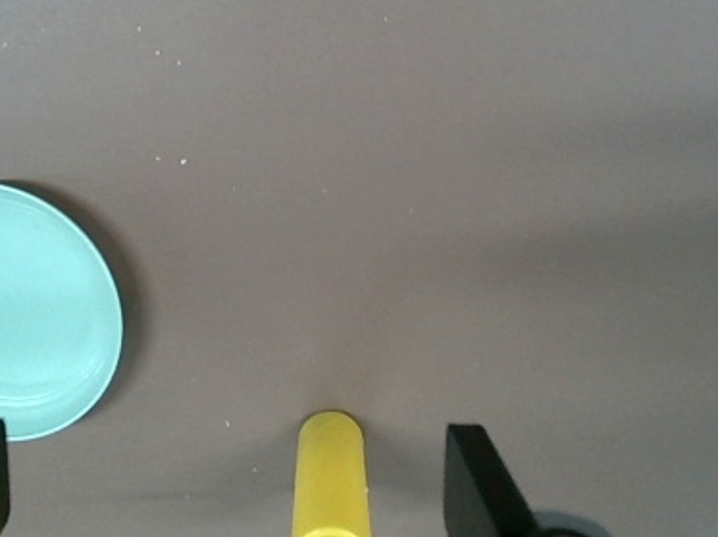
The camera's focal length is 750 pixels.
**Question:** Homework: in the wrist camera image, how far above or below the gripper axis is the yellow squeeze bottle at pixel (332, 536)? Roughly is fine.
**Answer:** Down by 18 cm.

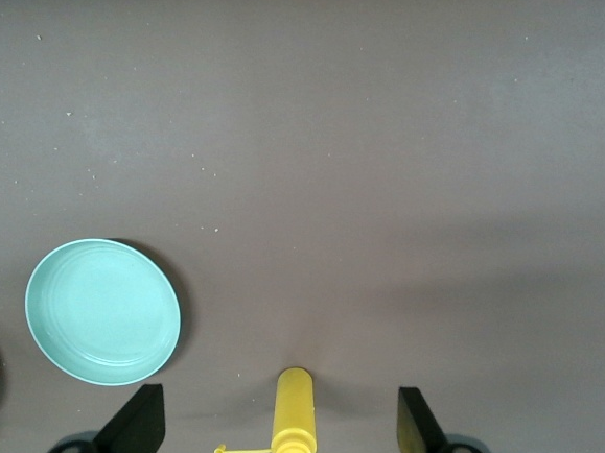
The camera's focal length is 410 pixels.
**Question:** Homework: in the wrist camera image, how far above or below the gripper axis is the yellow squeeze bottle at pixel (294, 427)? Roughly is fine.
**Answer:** Down by 16 cm.

